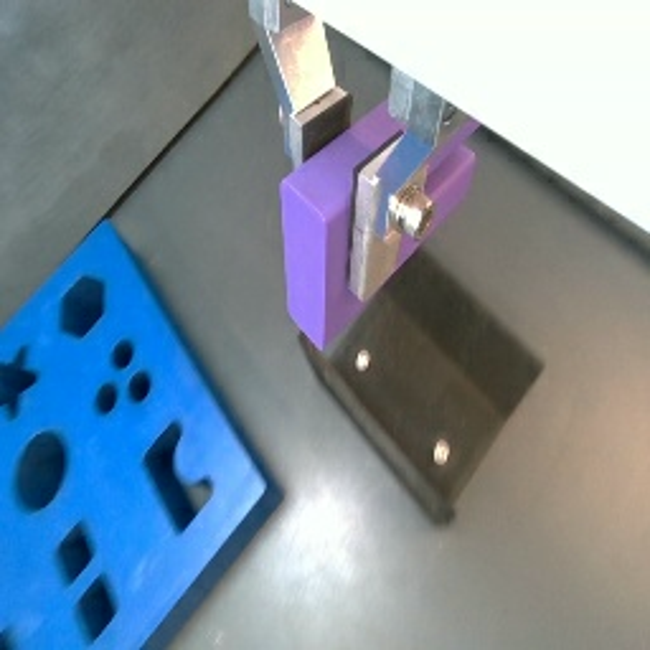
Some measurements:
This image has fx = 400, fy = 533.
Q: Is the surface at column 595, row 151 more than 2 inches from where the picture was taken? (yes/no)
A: Yes
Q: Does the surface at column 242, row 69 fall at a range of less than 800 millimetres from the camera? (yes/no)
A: Yes
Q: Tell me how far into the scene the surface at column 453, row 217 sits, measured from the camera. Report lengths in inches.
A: 13.3 inches or so.
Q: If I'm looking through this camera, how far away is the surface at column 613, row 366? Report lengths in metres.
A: Maybe 0.283 metres.
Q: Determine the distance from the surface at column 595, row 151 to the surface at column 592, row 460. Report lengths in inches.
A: That's roughly 10.5 inches.
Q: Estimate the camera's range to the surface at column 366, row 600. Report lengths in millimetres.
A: Looks like 270 millimetres.
